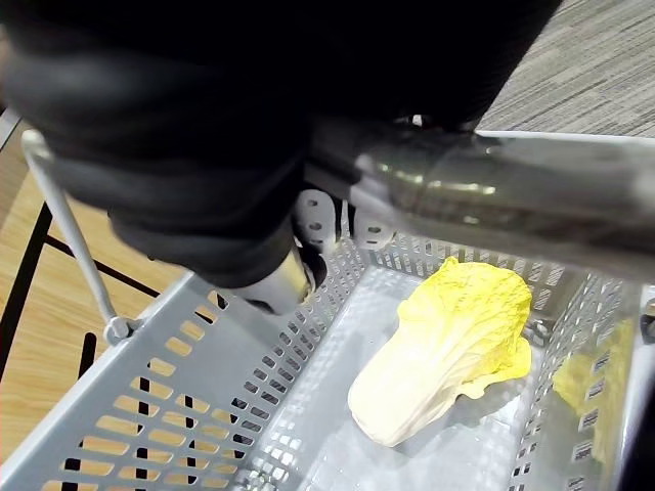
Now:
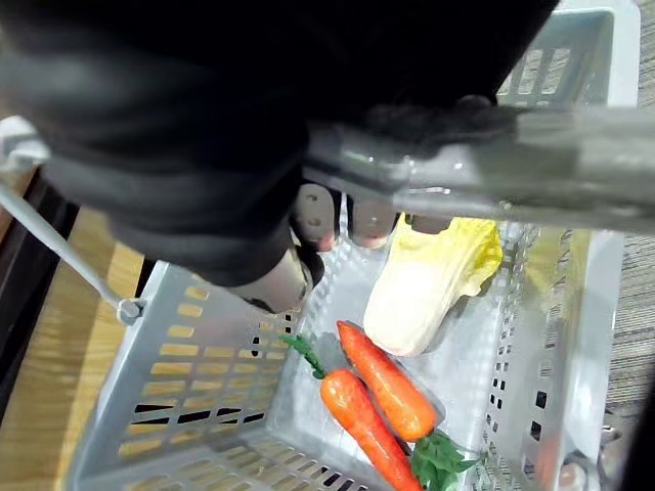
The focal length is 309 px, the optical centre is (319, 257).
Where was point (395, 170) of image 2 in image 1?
moved
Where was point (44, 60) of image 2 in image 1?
on the gripper
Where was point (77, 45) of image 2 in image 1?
on the gripper
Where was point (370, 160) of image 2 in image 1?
moved
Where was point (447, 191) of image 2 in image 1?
moved
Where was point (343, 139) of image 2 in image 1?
moved
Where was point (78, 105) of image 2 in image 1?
on the gripper
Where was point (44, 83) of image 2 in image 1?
on the gripper
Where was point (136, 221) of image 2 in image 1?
on the gripper
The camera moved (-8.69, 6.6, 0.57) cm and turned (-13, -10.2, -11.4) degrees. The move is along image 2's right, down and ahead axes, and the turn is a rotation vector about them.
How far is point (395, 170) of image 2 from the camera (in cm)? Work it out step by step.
Match in image 1: it moved, so can't triangulate
Depth ~ 6.0 cm
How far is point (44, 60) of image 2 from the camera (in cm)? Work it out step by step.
Match in image 1: it moves with the camera, so can't triangulate
Depth ~ 4.1 cm
